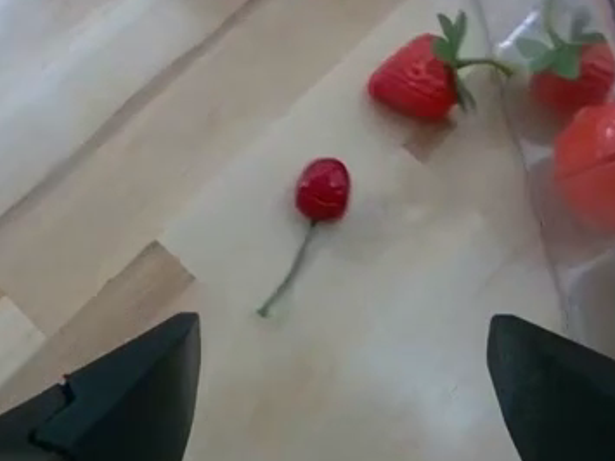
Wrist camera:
[request] Quick one: is the red tomato at [608, 170] leftward of the tool tip? (yes/no)
[reply] no
[request] To center the gripper on the strawberry at [416, 85], go left or right?
[reply] right
[request] Tool tip moves 10 centimetres along its heading. Still short of the red tomato at [608, 170] afterwards? (yes/no)
[reply] no
[request] What is the depth gap between the gripper fingertips and the strawberry at [416, 85], along the approach direction only? A rough figure will do.
[reply] 12 centimetres
